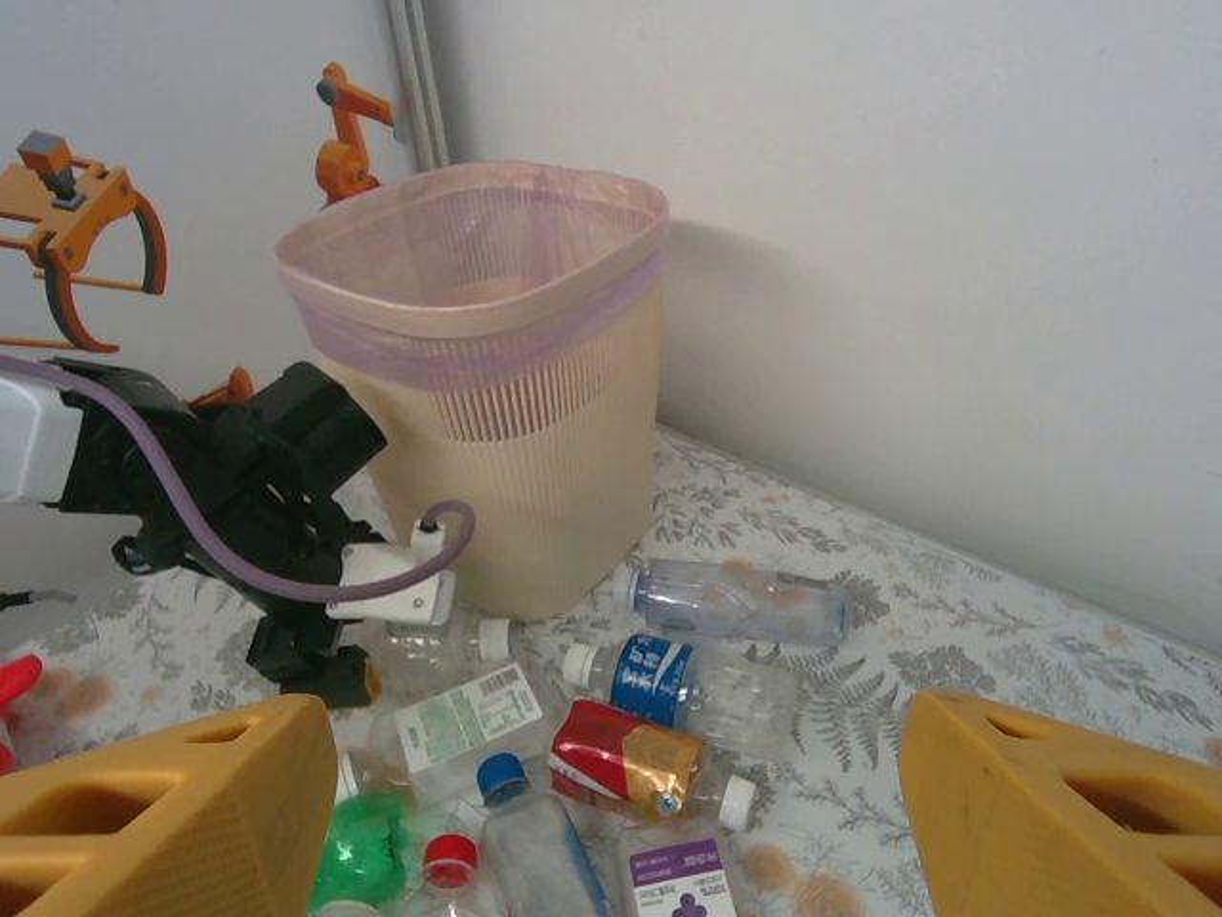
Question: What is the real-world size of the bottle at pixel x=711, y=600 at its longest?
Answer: Approximately 182 millimeters.

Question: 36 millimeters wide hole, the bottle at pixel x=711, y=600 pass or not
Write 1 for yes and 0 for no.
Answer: 0

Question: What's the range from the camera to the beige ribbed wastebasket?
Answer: Approximately 667 millimeters.

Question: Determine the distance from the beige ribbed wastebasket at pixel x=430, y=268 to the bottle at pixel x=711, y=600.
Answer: Approximately 376 millimeters.

